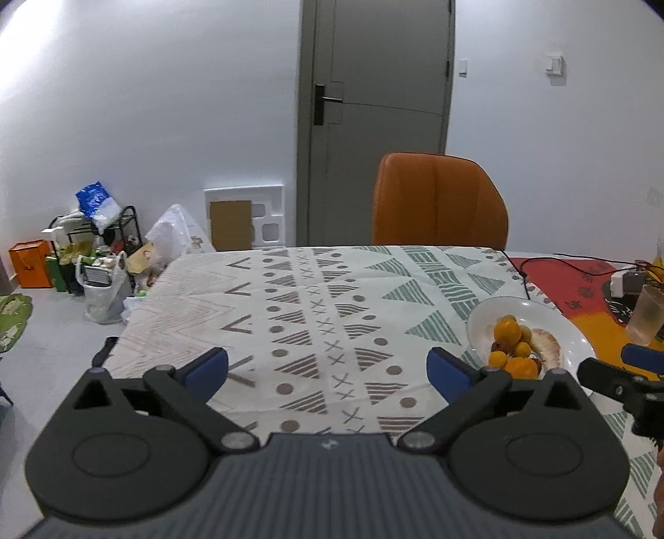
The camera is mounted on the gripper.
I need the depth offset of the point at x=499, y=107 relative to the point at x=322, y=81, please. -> -28.7cm
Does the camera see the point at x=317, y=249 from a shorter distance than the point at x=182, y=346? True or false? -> False
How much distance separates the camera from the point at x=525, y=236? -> 113.3cm
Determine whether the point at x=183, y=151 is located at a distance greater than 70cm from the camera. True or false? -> True
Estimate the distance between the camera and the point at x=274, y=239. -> 183.6cm
